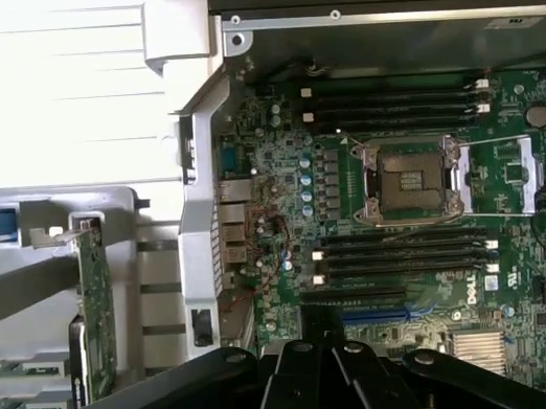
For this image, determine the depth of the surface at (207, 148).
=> I'd say 22 cm.
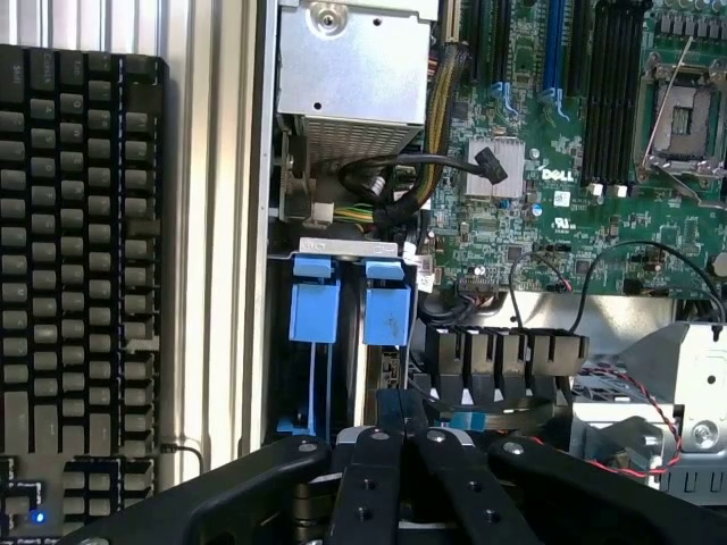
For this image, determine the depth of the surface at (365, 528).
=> I'd say 7 cm.
